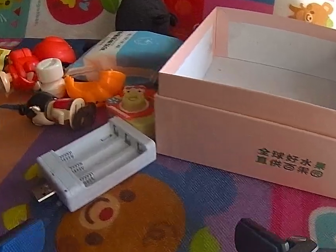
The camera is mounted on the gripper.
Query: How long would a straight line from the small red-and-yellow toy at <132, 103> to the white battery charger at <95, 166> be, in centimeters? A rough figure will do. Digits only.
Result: 7
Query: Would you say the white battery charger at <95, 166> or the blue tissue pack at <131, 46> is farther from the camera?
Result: blue tissue pack
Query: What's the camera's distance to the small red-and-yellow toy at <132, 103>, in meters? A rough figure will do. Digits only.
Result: 0.24
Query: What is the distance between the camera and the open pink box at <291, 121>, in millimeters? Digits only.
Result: 162
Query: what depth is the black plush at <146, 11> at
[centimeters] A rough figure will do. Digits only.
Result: 33
